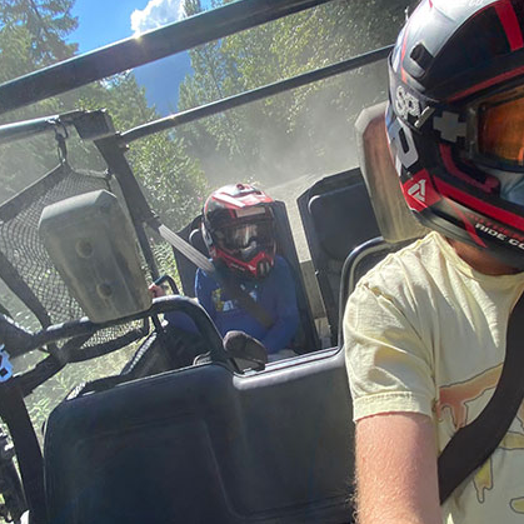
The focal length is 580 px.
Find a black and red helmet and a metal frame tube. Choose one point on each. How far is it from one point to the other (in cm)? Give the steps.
Black and red helmet: at (240, 229), depth ≈ 184.3 cm
Metal frame tube: at (254, 95), depth ≈ 171.8 cm
Gap in the image plane ≈ 39.5 cm
Depth gap = 184.3 − 171.8 = 12.5 cm
Distance = √(gap in the image plane² + depth gap²) = √(39.5² + 12.5²) = 41.4 cm
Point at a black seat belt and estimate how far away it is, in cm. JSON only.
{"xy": [503, 395], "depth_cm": 73.5}
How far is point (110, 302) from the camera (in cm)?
88.9
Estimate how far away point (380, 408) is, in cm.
71.2
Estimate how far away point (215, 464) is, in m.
0.96
